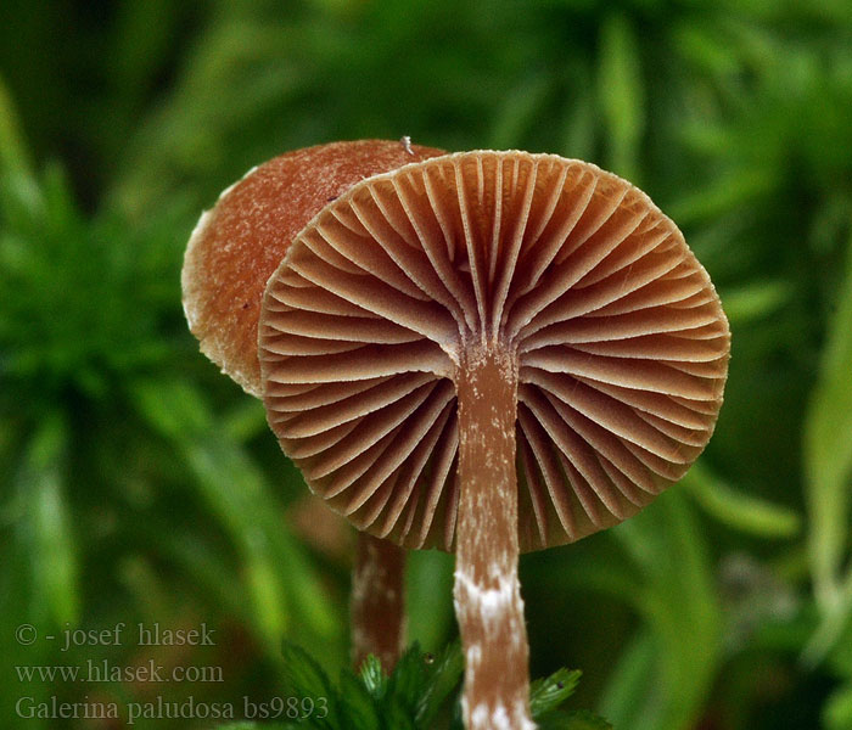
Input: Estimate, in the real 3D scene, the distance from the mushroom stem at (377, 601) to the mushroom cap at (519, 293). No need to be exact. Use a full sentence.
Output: Measured point to point, the mushroom stem at (377, 601) and the mushroom cap at (519, 293) are 2 cm apart.
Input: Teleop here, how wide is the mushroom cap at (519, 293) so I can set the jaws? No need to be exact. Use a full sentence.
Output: Measured across, the mushroom cap at (519, 293) comes to 2 cm.
